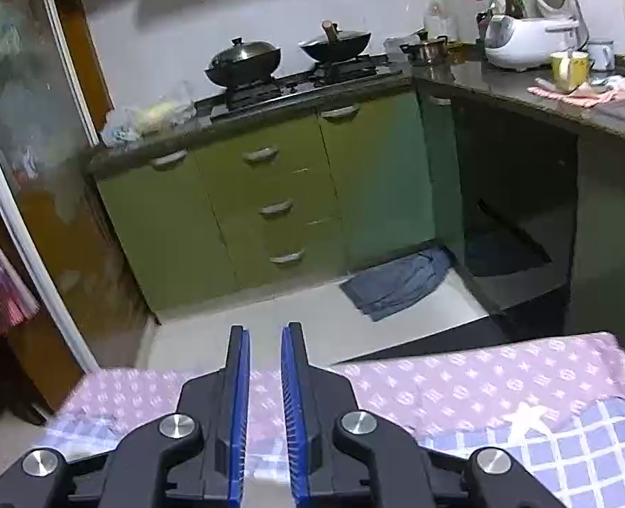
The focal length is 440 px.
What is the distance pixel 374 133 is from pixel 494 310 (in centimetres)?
78.3

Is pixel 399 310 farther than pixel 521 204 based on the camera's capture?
Yes

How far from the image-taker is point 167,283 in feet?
5.834

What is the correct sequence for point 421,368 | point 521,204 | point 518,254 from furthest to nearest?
point 518,254 > point 521,204 > point 421,368

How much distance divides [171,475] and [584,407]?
369mm

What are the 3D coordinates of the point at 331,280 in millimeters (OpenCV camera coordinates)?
(84, 115, 1894)

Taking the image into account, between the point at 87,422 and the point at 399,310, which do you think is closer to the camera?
the point at 87,422

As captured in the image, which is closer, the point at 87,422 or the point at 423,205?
the point at 87,422

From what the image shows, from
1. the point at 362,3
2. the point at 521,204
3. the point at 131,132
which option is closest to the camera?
the point at 521,204

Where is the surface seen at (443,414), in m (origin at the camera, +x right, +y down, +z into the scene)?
(0.117, 0.140, 0.354)

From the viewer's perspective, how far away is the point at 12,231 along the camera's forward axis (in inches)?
37.63

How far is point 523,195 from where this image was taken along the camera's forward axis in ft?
3.433

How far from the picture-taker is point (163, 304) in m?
1.828

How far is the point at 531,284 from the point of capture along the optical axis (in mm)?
1129

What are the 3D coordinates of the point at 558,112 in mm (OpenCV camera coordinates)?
(516, -280, 765)

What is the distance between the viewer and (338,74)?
1658 mm

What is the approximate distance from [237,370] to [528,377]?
0.350 metres

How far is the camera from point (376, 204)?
1.746m

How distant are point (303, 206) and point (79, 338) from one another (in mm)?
962

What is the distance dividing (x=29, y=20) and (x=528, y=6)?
1903 millimetres

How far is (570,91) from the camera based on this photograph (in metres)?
0.824

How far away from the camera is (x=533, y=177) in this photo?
3.186ft

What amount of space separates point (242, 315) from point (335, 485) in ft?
5.912
